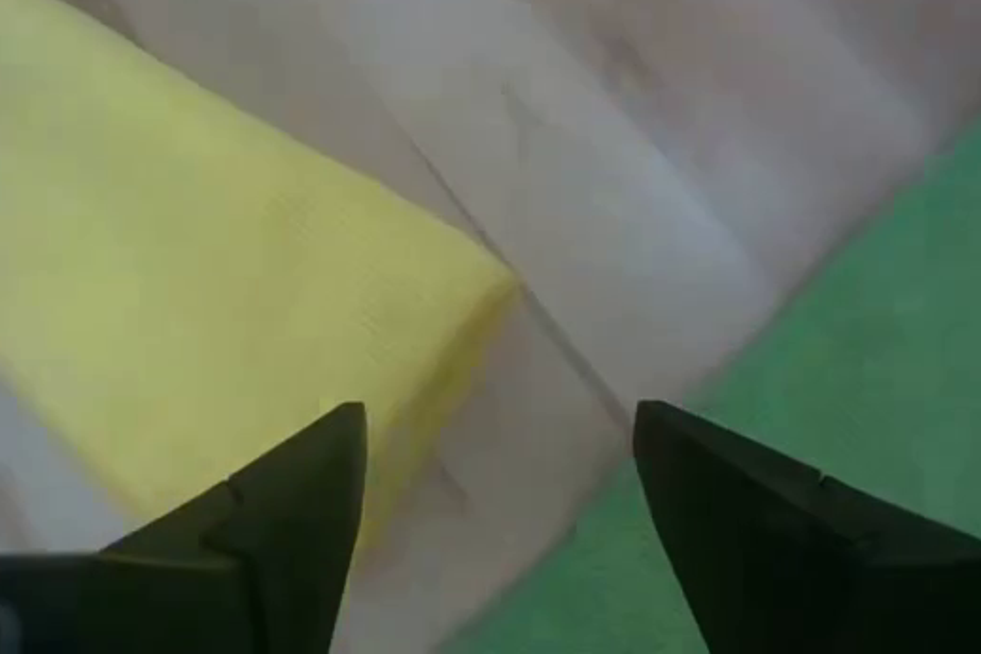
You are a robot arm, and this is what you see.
Q: Sideways adjustment for the yellow towel at pixel (x=227, y=263)? [cm] Tell me briefly.
A: Roughly 6.4 centimeters left for the yellow towel at pixel (x=227, y=263).
Q: Looking at the gripper, is the green towel at pixel (x=887, y=382) off to its left or its right? Tell me briefly.
A: Easy: right.
Q: Determine the axial distance between the fingertips and the green towel at pixel (x=887, y=382). [cm] Tell me briefly.
A: About 2.0 centimeters, forward only.
